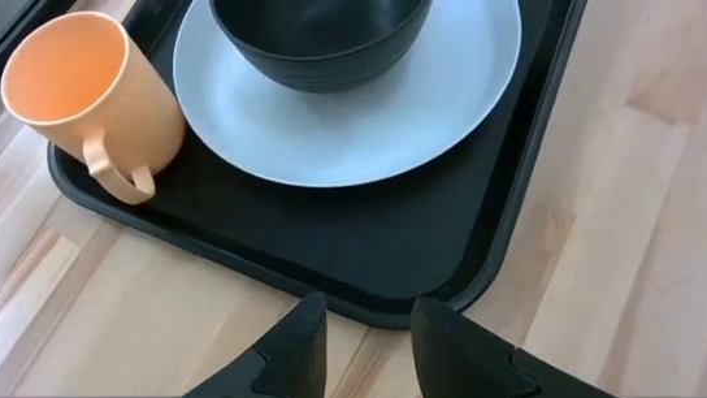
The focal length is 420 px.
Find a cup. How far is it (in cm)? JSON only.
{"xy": [86, 91], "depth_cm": 29.1}
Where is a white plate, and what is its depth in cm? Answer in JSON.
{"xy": [308, 141], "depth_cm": 31.0}
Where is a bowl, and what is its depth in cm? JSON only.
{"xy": [322, 44], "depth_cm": 32.4}
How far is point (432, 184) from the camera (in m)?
0.290
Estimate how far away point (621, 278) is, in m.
0.254
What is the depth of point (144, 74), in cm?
25.6
